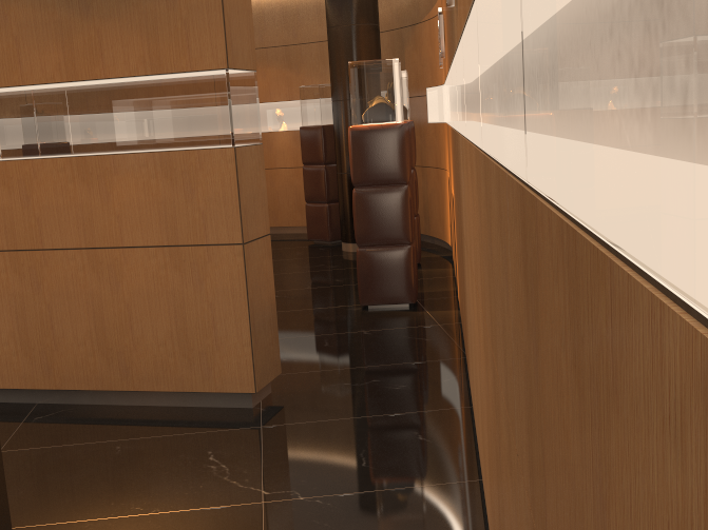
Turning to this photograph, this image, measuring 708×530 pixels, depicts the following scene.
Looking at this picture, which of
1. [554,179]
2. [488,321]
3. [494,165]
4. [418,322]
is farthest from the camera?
[418,322]

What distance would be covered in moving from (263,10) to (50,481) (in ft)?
31.8

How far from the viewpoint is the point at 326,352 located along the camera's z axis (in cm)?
636

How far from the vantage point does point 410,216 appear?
24.7 feet

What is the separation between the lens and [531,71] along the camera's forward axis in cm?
119

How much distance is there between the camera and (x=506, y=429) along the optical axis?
6.48ft

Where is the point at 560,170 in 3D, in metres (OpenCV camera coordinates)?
(0.21, -0.10, 0.96)

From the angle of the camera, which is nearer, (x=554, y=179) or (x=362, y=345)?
(x=554, y=179)

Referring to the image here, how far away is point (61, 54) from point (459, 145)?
2.22 metres

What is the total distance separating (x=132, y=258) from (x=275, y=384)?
1170 millimetres

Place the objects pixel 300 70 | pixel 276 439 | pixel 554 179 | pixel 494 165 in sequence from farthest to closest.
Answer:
pixel 300 70, pixel 276 439, pixel 494 165, pixel 554 179

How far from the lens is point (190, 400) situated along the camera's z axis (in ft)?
17.4

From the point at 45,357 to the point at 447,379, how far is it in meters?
2.36

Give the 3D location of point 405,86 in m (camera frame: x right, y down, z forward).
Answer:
(0.52, -1.79, 9.44)

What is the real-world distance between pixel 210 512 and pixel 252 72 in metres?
2.49

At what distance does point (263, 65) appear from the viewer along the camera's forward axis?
13033mm

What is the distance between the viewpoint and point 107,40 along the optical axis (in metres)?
5.02

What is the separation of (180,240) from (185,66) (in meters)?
0.93

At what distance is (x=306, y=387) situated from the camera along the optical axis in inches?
219

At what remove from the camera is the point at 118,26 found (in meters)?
4.99

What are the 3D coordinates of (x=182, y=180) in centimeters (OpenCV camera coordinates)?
(-92, -45, 504)

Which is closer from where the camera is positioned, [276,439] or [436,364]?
[276,439]

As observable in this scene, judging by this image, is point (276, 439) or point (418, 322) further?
point (418, 322)
